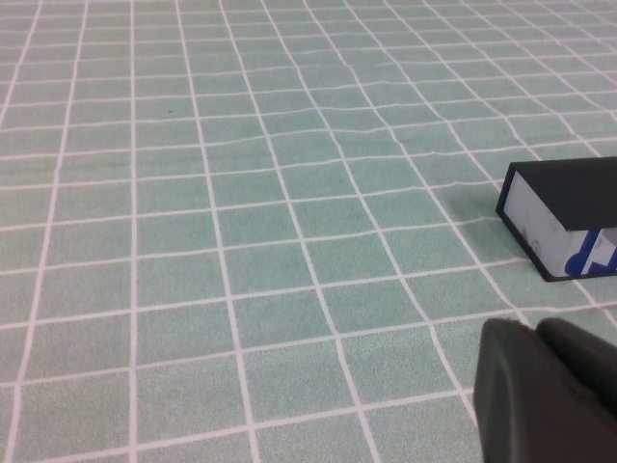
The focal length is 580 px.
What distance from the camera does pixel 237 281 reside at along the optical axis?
12.85 inches

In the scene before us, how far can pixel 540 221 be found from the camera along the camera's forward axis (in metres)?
0.33

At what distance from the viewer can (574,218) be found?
316 millimetres

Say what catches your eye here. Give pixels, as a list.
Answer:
- glasses case [568, 215]

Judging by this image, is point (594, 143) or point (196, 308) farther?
point (594, 143)

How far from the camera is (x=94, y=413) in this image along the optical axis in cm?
25.8

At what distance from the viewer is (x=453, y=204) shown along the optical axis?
39.0cm

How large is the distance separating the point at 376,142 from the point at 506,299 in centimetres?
17.7

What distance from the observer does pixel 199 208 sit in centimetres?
37.8

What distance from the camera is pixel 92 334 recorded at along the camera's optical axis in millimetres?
292

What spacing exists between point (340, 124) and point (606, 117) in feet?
0.74

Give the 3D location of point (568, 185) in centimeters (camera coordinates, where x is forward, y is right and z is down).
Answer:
(33.8, 15.2, -3.1)

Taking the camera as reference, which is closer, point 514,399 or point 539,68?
point 514,399

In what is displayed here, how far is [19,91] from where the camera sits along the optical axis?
49.9 centimetres

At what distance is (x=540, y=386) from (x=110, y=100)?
0.47m

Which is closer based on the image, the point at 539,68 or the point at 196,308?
the point at 196,308

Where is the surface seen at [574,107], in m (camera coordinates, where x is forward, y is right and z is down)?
(0.503, 0.231, -0.113)

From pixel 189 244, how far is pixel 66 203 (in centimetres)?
9.2
